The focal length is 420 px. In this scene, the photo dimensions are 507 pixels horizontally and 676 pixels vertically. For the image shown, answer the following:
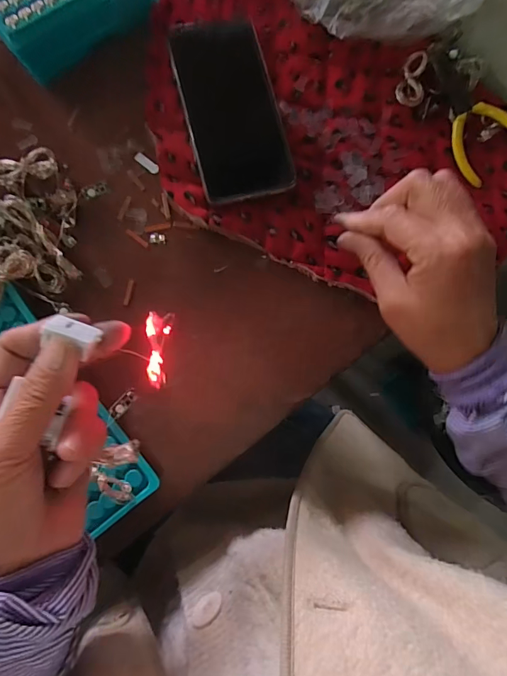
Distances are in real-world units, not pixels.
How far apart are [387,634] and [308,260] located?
24.9 cm

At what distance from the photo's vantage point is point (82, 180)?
35.1 cm

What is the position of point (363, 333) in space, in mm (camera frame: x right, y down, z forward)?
(90, -3, 339)

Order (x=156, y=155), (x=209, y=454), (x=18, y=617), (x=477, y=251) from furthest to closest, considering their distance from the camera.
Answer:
(x=156, y=155) → (x=209, y=454) → (x=477, y=251) → (x=18, y=617)

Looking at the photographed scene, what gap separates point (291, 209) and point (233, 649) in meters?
0.311

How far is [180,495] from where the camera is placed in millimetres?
315

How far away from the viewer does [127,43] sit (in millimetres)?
375

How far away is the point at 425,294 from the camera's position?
0.836 ft

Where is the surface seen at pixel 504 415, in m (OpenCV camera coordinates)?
(0.154, 0.048, 0.257)

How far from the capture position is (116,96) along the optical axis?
0.366 m

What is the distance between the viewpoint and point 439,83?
359 millimetres

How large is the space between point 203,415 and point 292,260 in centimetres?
14.3

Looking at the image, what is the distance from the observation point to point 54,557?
0.712 ft

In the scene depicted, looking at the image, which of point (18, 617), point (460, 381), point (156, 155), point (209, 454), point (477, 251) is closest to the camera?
point (18, 617)

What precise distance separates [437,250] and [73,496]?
25.5 centimetres

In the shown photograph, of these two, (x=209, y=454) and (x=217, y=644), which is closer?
(x=217, y=644)

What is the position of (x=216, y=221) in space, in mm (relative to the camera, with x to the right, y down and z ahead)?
(-30, -95, 340)

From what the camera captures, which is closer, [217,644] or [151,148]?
[217,644]

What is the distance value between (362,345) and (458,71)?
0.253 m

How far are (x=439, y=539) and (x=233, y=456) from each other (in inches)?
8.91

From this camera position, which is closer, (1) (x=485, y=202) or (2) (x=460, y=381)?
(2) (x=460, y=381)

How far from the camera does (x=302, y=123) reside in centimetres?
35.9

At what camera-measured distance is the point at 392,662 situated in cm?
18.8
